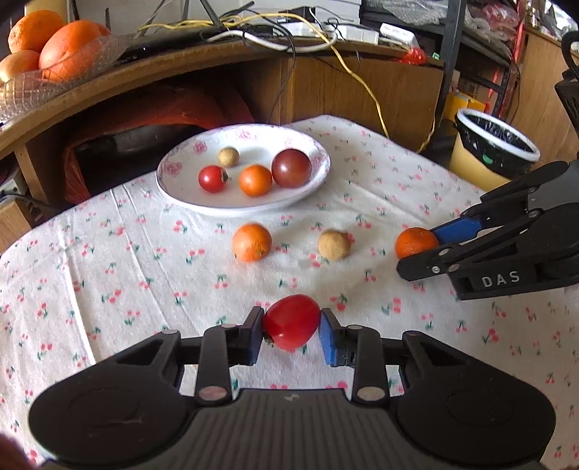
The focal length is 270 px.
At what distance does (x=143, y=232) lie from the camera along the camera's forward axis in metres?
0.23

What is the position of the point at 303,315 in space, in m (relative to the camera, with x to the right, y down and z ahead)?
(0.007, 0.035, 0.141)

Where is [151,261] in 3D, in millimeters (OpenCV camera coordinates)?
(-117, 10, 205)

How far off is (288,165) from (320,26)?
15.23 inches

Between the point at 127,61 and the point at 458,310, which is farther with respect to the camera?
the point at 127,61

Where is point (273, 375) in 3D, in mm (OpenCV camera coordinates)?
(-10, 75, 150)

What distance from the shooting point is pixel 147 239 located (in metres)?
0.22

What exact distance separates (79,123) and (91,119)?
24 millimetres

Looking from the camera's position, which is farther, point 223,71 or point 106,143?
point 223,71

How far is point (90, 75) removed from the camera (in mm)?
199

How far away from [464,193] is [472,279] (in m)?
0.23

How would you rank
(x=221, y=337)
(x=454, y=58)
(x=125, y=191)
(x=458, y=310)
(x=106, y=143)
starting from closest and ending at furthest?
(x=221, y=337), (x=458, y=310), (x=125, y=191), (x=106, y=143), (x=454, y=58)

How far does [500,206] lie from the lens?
0.15m

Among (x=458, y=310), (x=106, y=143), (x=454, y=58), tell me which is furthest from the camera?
(x=454, y=58)

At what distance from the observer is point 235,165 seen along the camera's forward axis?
0.30 meters

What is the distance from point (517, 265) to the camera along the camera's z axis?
0.291 ft

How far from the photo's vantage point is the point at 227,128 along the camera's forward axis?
1.045 ft

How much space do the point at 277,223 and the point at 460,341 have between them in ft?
0.61

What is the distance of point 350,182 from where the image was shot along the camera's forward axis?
0.971 ft

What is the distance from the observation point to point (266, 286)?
19.7 centimetres

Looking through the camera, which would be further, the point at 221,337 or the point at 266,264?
the point at 266,264

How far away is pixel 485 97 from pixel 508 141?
0.53 m

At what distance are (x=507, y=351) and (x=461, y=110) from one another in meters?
0.67
